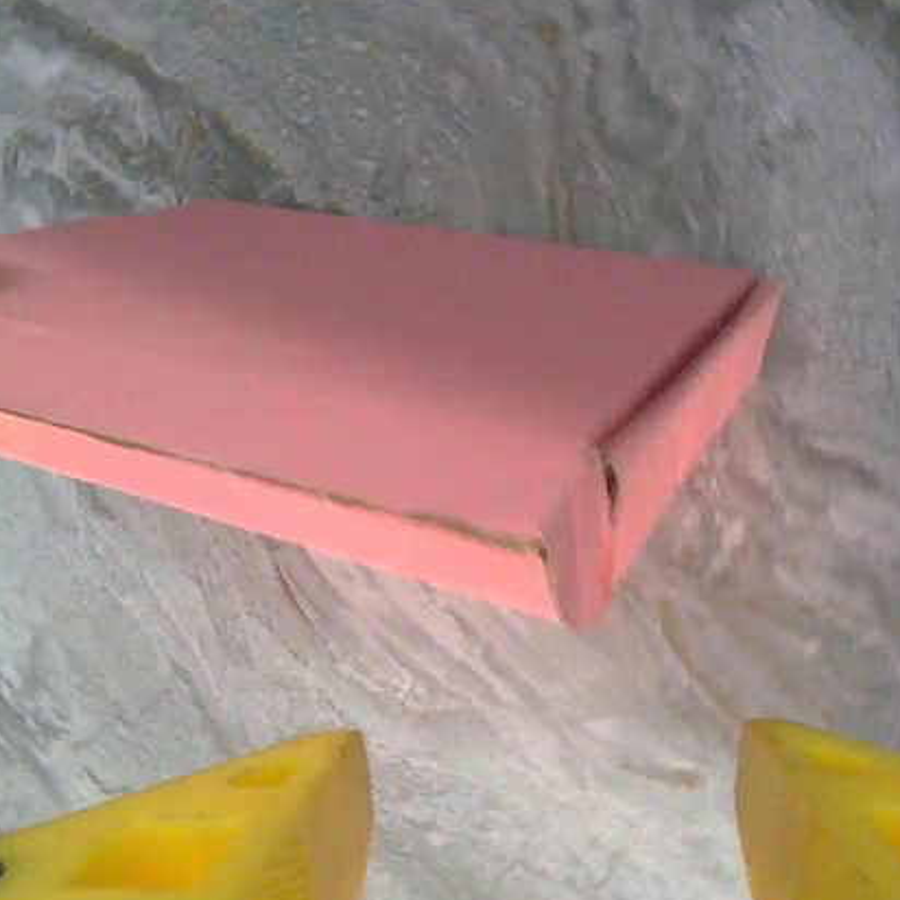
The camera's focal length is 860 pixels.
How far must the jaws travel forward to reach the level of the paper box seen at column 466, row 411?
53 millimeters
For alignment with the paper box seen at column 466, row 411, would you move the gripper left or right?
Left
